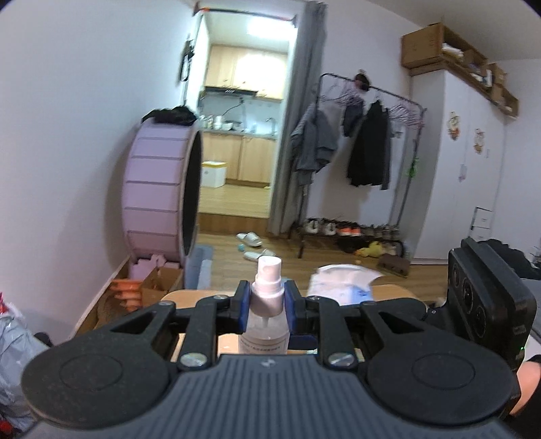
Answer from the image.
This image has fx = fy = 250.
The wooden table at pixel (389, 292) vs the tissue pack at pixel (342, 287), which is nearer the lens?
the tissue pack

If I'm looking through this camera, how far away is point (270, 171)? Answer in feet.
11.5 feet

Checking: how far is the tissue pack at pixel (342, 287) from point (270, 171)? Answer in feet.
10.5 feet

